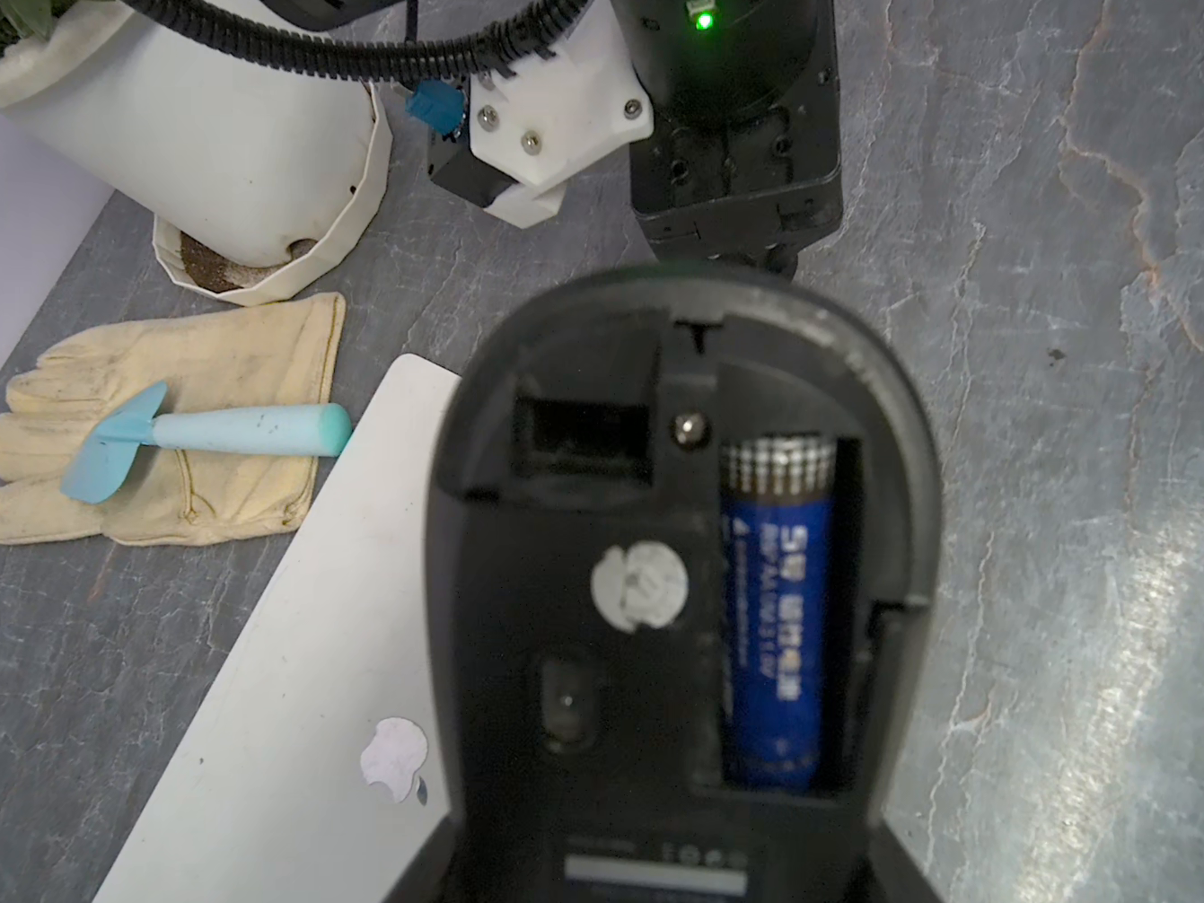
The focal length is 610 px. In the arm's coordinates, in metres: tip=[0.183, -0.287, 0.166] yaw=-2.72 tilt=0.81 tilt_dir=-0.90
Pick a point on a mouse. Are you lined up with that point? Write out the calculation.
Mouse: at (683, 567)
Spot straight below the gripper: (643, 844)
Error right in the image ≈ 0.015 m
Error up in the image ≈ 0.032 m
Image right, in the arm's axes = (cos(yaw), sin(yaw)) = (cos(-2.72), sin(-2.72)) = (-0.912, -0.409)
Image up, in the arm's axes = (-sin(yaw), cos(yaw)) = (0.409, -0.912)
Move = error right × image right + error up × image up = 0.015 × (-0.912, -0.409) + 0.032 × (0.409, -0.912) = (-0.001, -0.035) m
Target = tip + move = (0.183, -0.287) + (-0.001, -0.035) = (0.182, -0.322) m
Length of the move = √((-0.001)² + (-0.035)²) = 0.035 m
Lined up (within 0.02 m)? 0.035 ≥ 0.02, so no
